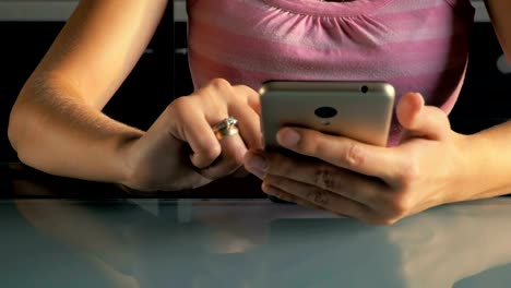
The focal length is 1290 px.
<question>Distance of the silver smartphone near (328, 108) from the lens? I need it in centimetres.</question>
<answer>74.9 centimetres</answer>
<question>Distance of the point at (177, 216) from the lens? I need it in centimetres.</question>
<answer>81.2 centimetres</answer>
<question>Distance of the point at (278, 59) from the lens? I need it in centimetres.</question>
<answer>107.4 centimetres</answer>
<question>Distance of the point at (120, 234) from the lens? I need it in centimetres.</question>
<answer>78.5 centimetres</answer>
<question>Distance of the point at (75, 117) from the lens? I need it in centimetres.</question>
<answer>96.5 centimetres</answer>
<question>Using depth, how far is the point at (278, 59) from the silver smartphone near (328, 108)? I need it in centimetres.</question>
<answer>33.0 centimetres</answer>
